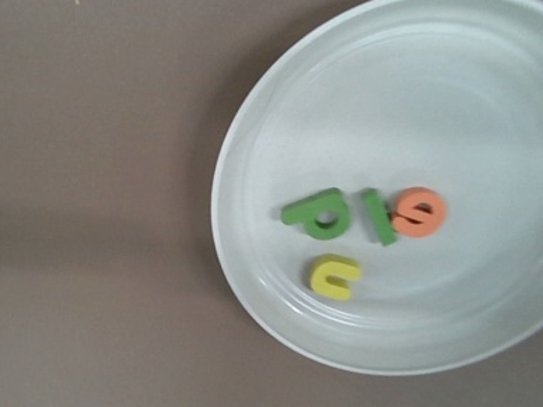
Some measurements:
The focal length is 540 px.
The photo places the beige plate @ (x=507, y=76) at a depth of 257 mm.
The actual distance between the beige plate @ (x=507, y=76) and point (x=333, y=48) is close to 82 mm.
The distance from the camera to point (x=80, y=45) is 247 mm.
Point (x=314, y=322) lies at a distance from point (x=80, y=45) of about 185 mm.
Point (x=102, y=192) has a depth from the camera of 275 mm.
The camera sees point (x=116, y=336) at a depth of 309 mm.
